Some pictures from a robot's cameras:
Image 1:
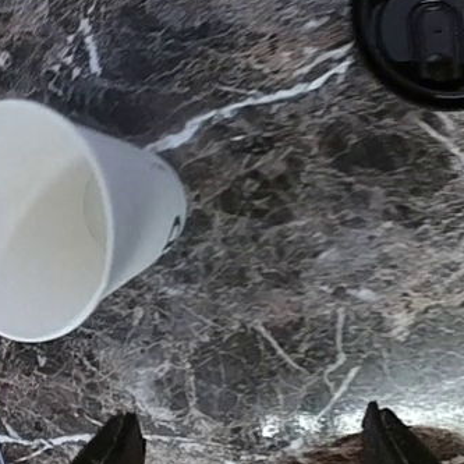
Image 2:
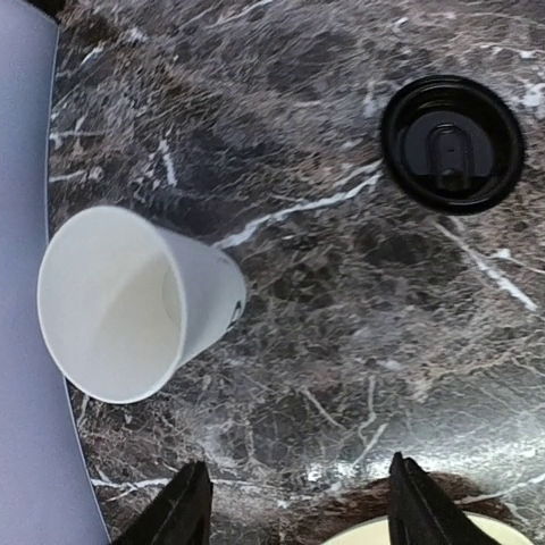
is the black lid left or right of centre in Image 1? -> right
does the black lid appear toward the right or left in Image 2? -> right
